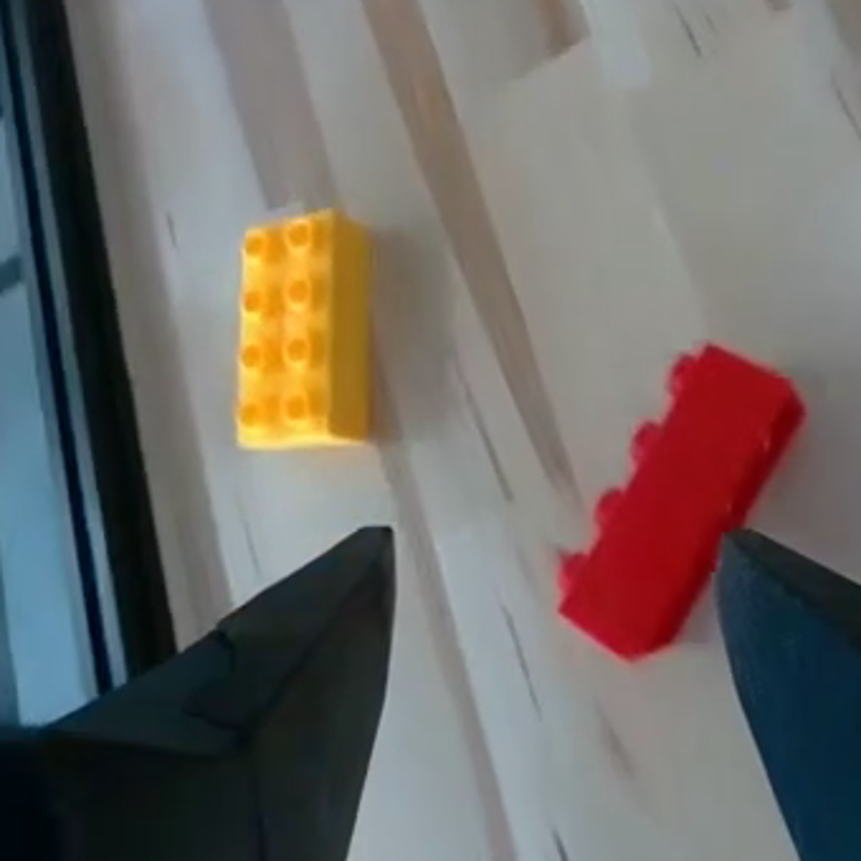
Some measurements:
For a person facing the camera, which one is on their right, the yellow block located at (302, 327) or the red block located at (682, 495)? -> the yellow block
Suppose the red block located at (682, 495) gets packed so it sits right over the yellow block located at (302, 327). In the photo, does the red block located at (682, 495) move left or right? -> left
